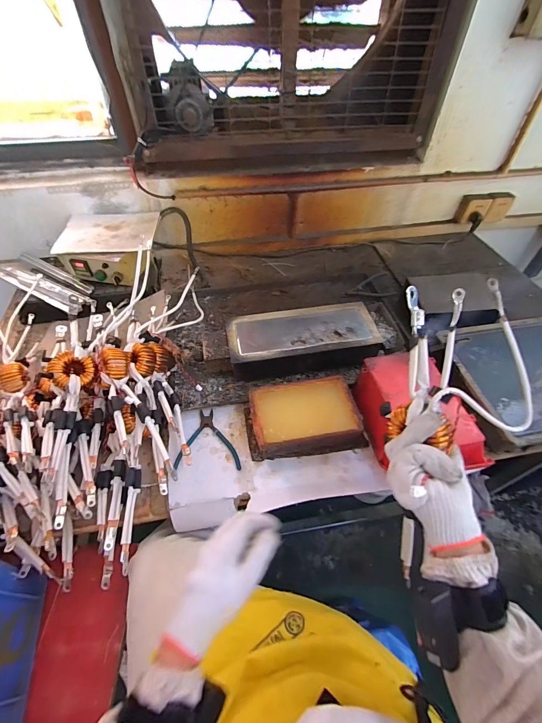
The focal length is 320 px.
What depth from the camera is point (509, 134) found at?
0.980 meters

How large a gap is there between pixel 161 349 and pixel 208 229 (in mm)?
527

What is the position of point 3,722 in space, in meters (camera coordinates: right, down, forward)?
(-0.367, 0.494, 0.438)

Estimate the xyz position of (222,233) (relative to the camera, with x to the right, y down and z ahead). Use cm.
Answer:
(-16.4, -43.2, 107.5)

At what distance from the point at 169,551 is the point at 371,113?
1150 millimetres

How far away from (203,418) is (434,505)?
47.1 cm

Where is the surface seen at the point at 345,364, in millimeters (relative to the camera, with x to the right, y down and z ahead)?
(172, 7, 742)

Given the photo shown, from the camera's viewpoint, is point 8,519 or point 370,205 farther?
point 370,205

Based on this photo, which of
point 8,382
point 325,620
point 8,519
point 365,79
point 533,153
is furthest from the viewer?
point 533,153

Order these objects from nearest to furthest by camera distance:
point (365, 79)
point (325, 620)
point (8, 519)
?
1. point (325, 620)
2. point (8, 519)
3. point (365, 79)

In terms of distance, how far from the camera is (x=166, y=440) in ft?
2.135

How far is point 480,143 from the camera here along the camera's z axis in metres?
0.998

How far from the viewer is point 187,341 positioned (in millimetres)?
823

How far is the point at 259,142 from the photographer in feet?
2.874

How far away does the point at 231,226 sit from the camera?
3.470 feet

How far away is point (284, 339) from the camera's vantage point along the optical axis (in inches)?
27.94

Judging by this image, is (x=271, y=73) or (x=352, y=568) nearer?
(x=271, y=73)

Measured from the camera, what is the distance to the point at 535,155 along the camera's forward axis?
1054 mm

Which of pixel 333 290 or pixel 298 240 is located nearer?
pixel 333 290

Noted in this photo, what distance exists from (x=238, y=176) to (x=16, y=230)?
2.217ft

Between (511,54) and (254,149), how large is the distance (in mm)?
702

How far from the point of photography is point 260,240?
1123mm

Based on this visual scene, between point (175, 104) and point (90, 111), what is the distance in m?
0.224
